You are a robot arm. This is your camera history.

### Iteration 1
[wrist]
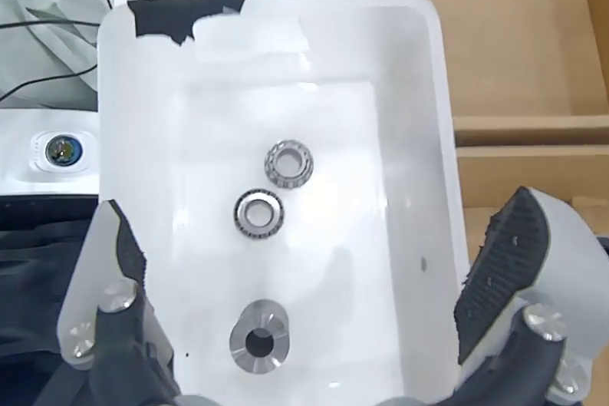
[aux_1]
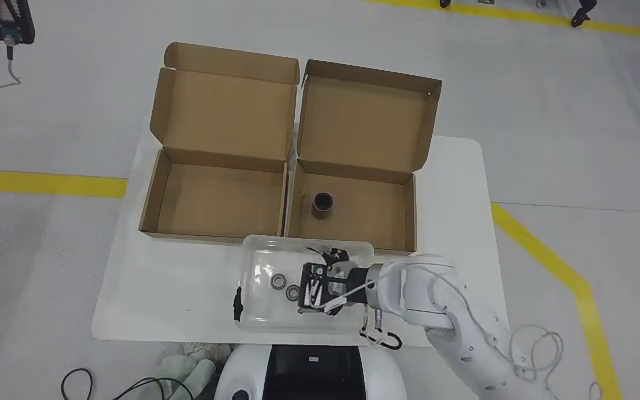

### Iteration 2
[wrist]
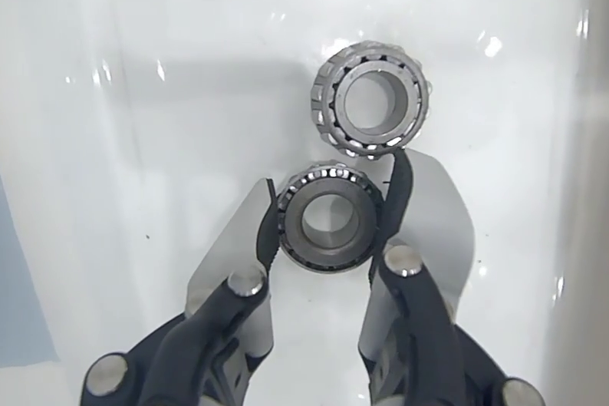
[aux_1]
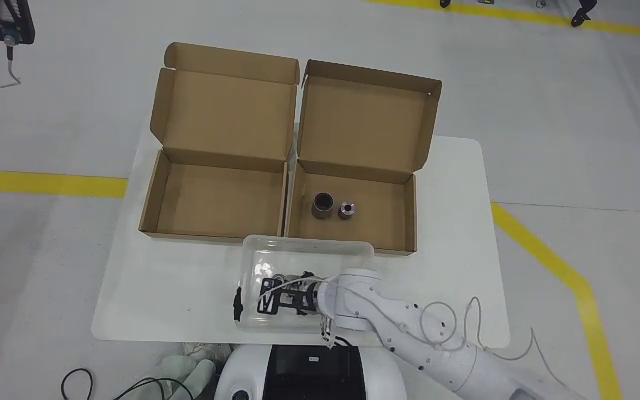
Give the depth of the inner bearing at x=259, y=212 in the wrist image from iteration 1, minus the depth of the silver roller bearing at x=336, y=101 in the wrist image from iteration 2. 17.5 cm
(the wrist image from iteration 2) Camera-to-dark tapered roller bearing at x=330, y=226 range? 12.8 cm
